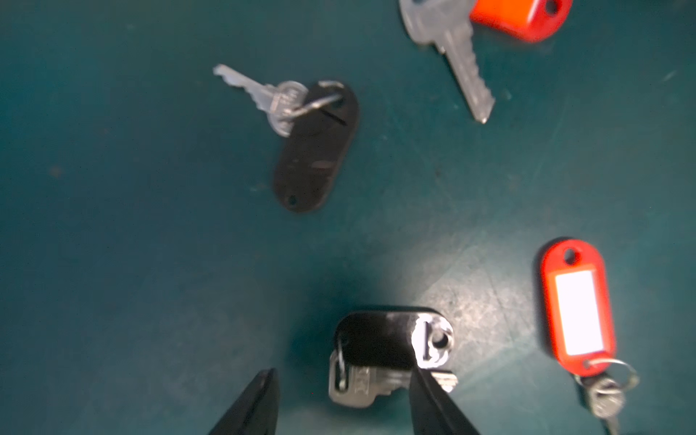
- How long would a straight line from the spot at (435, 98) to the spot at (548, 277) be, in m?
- Roughly 0.08m
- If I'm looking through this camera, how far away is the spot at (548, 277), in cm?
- Roughly 9cm
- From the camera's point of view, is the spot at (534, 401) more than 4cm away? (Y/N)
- Y
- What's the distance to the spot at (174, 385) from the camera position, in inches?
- Roughly 4in
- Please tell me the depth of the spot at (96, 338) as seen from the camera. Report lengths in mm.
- Roughly 111mm
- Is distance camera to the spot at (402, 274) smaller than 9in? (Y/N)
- Y
